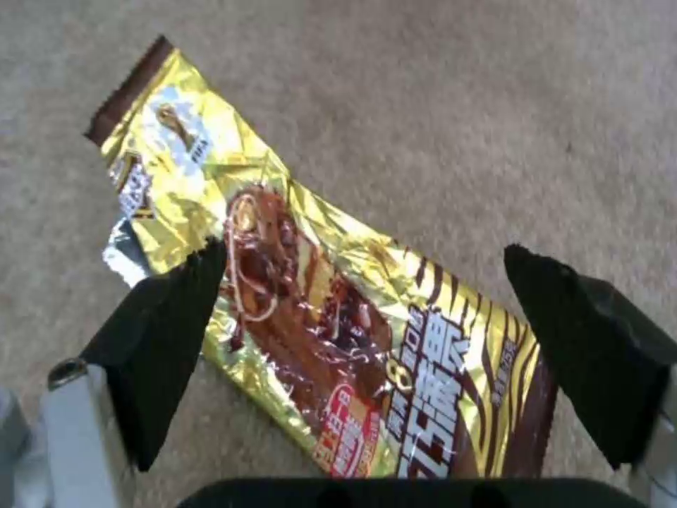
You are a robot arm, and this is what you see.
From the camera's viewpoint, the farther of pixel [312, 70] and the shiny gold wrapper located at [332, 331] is pixel [312, 70].
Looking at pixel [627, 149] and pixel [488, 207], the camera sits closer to pixel [488, 207].
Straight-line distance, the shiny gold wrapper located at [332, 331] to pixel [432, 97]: 159 mm.
